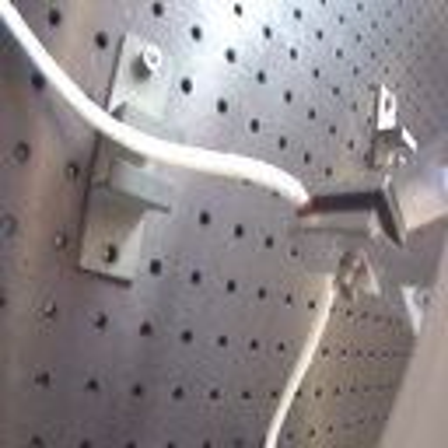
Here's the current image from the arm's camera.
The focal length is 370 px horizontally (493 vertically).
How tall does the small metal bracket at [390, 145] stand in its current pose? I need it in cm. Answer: It's 2.7 cm tall.
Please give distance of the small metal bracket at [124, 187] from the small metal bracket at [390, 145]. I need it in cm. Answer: Looks like 25.1 cm.
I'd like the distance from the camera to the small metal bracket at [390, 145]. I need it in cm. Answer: About 30.4 cm from the camera.
